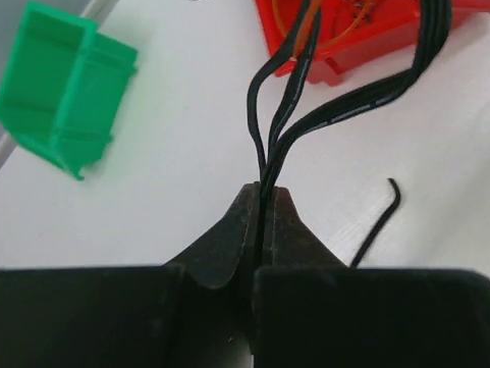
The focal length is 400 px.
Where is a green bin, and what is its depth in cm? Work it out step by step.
Pixel: (66, 94)
Edges: (5, 71), (116, 110)
Apparent span = sqrt((116 - 5)^2 + (110 - 71)^2) = 118 px
Actual span: about 13.2 cm
Distance from the camera = focal length * actual span / apparent span = 400 * 13.2 / 118 = 44.7 cm
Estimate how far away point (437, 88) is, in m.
0.350
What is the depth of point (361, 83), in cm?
37.7
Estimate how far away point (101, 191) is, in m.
0.494
